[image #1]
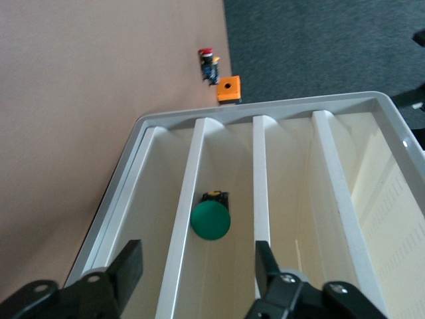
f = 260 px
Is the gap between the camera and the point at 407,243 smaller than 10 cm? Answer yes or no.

No.

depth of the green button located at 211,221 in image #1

25 cm.

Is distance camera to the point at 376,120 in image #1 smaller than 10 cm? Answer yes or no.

No.

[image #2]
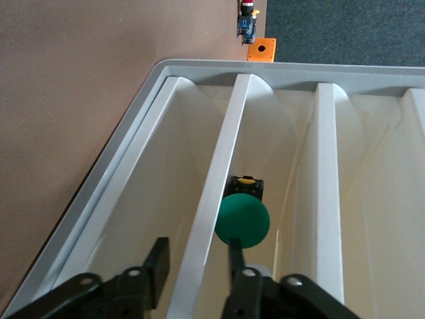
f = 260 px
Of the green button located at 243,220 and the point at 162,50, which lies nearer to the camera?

The green button located at 243,220.

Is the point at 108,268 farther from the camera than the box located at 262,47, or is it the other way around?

The box located at 262,47.

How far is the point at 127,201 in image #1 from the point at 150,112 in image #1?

16 cm.

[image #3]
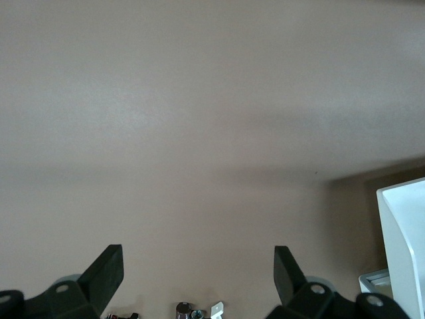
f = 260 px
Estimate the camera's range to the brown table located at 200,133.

44 cm.

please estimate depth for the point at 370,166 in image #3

46 cm.

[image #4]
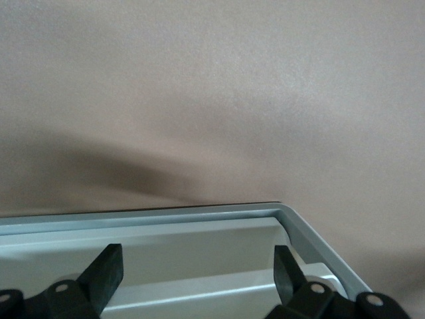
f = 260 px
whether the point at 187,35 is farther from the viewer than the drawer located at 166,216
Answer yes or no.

No.

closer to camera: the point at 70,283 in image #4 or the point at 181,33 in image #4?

The point at 70,283 in image #4.

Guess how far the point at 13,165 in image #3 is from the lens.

45 cm.

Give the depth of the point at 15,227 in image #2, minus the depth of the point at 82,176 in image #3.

-33 cm.

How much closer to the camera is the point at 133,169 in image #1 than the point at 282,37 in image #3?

14 cm.

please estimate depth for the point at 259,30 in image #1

165 cm.

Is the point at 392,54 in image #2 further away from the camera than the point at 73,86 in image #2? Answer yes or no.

Yes.

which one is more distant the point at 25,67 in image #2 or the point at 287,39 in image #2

The point at 287,39 in image #2.

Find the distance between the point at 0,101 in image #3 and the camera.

43 cm.

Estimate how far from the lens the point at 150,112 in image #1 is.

37 cm.

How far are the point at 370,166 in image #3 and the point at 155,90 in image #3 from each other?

40 cm.

